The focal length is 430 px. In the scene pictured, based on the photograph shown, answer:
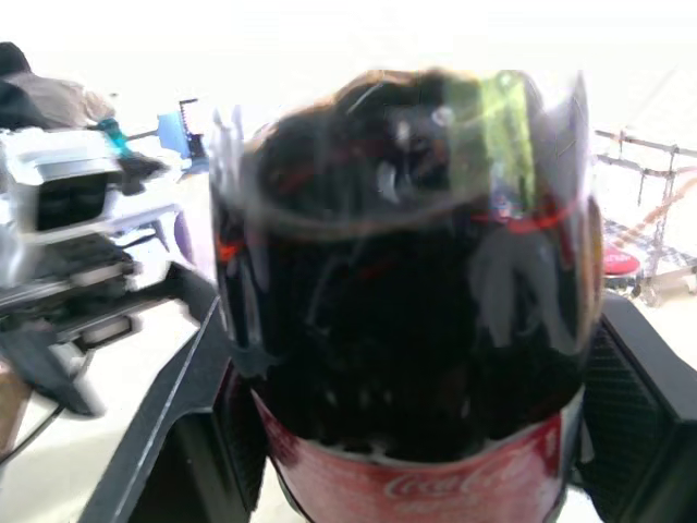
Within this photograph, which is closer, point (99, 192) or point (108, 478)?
point (108, 478)

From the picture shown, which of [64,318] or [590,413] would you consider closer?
[590,413]

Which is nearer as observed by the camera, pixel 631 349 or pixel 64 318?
pixel 631 349

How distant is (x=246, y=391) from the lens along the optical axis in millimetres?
64

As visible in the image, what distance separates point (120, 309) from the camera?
22.0cm

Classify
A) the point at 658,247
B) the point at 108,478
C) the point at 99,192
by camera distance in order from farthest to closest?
the point at 658,247 → the point at 99,192 → the point at 108,478

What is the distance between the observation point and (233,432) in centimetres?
6.2

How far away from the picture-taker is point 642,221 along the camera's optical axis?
0.460 meters

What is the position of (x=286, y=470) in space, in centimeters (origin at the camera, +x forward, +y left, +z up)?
(6.5, 0.9, -3.2)

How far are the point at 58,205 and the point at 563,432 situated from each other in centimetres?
20.2

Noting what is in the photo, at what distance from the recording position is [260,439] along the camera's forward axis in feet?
0.224

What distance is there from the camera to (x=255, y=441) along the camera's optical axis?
67 millimetres

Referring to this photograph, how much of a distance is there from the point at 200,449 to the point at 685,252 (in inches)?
21.76

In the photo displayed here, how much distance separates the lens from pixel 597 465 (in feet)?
0.214

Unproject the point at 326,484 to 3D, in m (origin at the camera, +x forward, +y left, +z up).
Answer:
(0.060, 0.002, -0.032)

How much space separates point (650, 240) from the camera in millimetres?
462

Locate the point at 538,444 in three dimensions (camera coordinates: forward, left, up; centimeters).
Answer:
(6.0, -2.8, -2.6)

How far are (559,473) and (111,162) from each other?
203 millimetres

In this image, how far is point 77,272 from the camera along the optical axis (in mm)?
207

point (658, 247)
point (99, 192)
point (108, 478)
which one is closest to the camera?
point (108, 478)

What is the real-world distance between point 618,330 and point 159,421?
0.069 m
